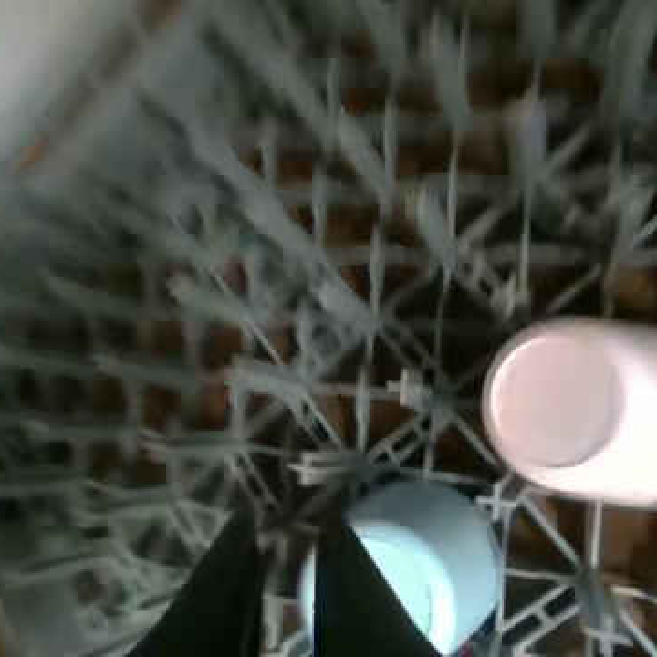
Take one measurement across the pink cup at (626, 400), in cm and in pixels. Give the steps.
Physical span ~ 6.3 cm
Edge pixels: (613, 504), (637, 325)
Span in pixels = sqrt((637 - 613)**2 + (504 - 325)**2) = 181 px
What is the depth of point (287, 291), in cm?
34.1
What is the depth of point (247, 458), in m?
0.337
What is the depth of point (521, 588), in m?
0.274
